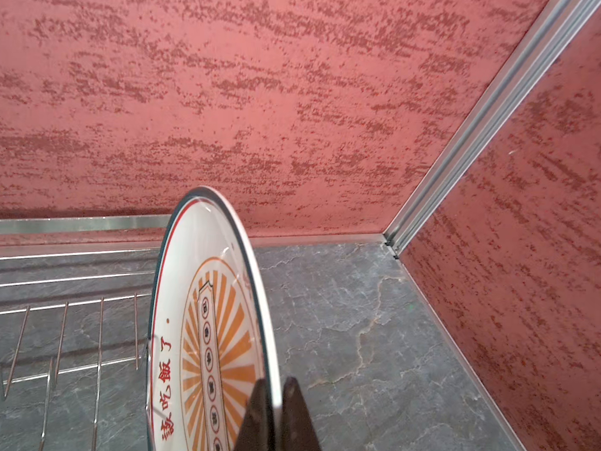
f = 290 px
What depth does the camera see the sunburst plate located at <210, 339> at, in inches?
The depth is 5.9 inches.
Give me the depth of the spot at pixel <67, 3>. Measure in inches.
Roughly 7.8 inches from the viewpoint.
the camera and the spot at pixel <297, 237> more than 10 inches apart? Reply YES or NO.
YES
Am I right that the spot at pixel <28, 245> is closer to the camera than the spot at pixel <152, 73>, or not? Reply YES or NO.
NO
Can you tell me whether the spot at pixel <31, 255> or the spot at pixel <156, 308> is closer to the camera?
The nearer one is the spot at pixel <156, 308>.
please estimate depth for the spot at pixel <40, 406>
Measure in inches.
It's about 8.6 inches away.
